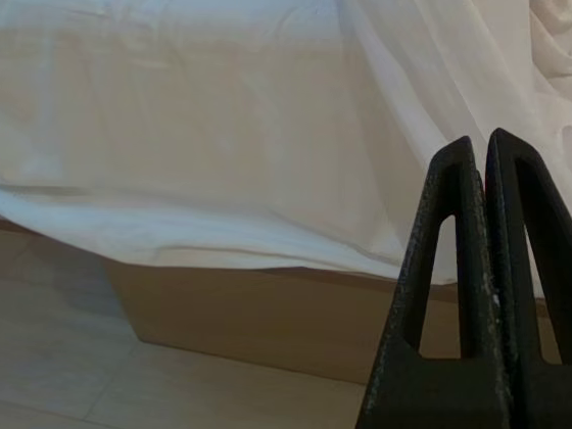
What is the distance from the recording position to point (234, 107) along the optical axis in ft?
1.952

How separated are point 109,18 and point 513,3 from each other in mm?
381

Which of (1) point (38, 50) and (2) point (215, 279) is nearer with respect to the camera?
(1) point (38, 50)

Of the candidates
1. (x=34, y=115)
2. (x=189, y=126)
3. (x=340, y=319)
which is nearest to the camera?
(x=189, y=126)

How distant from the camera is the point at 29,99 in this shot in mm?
703

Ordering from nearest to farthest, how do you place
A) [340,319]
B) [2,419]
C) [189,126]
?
[189,126], [340,319], [2,419]

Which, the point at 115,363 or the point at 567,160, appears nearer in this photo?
the point at 567,160

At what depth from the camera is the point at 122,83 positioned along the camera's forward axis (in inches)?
25.09

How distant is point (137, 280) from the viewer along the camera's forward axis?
919mm

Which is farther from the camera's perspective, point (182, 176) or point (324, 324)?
point (324, 324)

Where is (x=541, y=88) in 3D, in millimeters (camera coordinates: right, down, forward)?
(162, -80, 400)

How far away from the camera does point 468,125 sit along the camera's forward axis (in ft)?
1.130

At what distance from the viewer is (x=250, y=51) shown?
55.5cm

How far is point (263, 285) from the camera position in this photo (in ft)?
2.690

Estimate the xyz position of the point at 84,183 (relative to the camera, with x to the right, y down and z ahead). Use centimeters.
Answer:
(-20.0, -3.3, 73.9)

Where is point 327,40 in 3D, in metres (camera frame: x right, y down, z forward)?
(0.034, -0.136, 0.521)

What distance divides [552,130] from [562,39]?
0.289ft

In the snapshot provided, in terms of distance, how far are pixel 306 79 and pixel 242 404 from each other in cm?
52.5

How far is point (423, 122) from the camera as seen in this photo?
388mm

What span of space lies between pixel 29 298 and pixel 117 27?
0.661 m

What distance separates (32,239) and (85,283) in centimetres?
16.0

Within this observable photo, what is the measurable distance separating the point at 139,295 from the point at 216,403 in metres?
0.176

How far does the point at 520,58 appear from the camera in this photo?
0.335 metres
